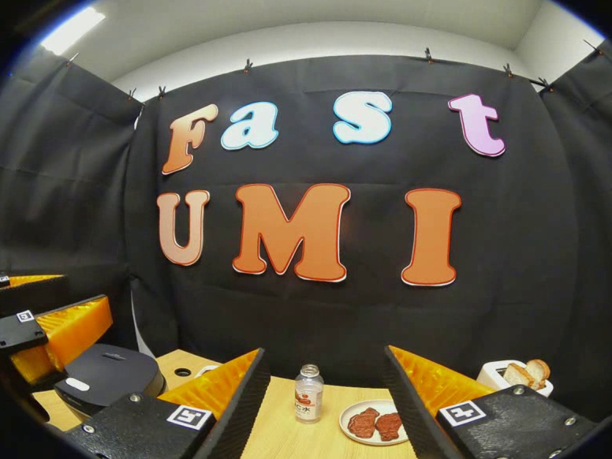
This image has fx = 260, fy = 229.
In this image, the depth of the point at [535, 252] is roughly 53.1cm.
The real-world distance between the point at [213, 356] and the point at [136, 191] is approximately 82.0cm.
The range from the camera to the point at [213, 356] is 78.6cm.
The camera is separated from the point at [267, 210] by 76.0cm.
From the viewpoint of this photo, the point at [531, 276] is 52.7cm away.
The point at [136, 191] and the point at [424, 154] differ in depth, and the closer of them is the point at [424, 154].
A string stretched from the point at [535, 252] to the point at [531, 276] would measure 8.4cm.
